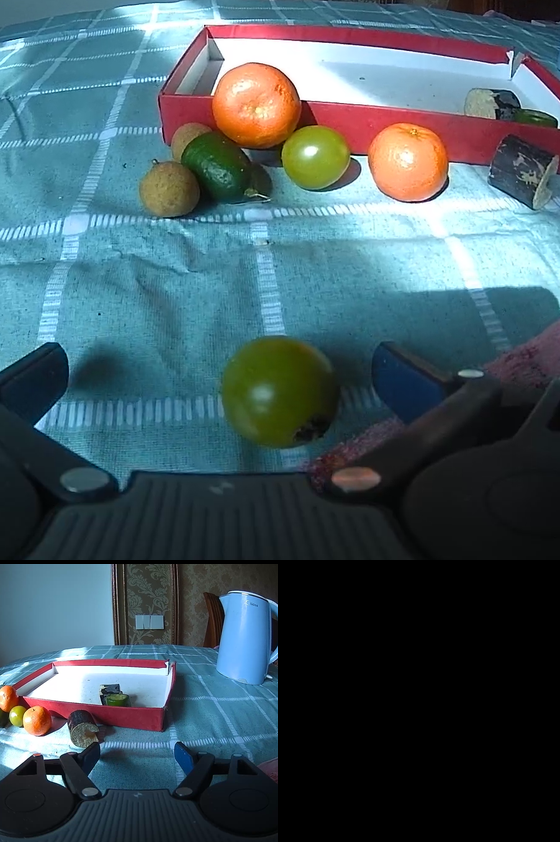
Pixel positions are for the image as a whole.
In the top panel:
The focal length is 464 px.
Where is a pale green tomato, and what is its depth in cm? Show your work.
Location: (316, 156)
Edge pixels: (291, 181), (338, 133)
Span in pixels = √((338 − 291)² + (181 − 133)²) = 67 px
Physical span ≈ 3.5 cm
Depth = focal length × physical span / span in pixels = 464 × 3.5 / 67 = 24.2 cm
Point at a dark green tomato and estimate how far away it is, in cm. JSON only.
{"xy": [279, 391], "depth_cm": 11.6}
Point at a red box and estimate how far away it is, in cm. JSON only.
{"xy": [358, 114], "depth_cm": 24.8}
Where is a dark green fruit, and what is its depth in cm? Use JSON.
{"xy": [216, 159], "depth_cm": 22.2}
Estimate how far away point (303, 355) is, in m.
0.124
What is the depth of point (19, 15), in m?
0.818
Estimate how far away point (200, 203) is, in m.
0.235
